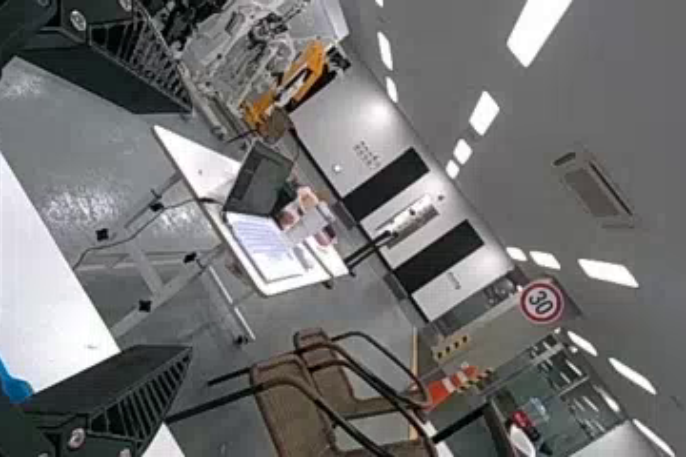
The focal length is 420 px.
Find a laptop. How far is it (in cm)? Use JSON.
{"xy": [260, 181], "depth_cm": 131.8}
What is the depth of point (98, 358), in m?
0.44
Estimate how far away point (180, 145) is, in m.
1.27
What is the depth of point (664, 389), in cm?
605.2
